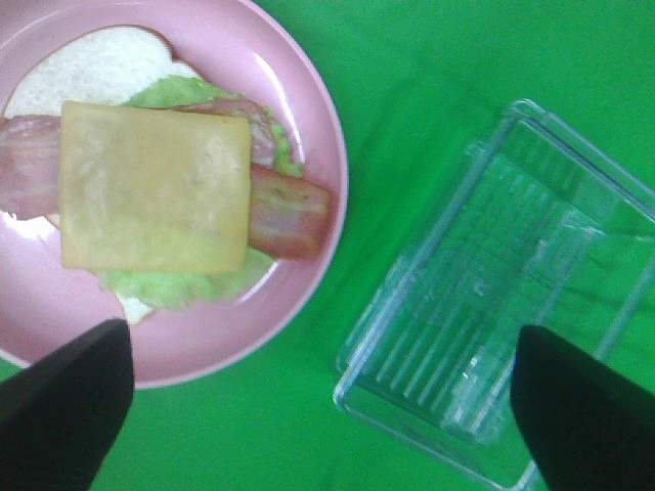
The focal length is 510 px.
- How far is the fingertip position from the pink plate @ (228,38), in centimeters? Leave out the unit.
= 20.1
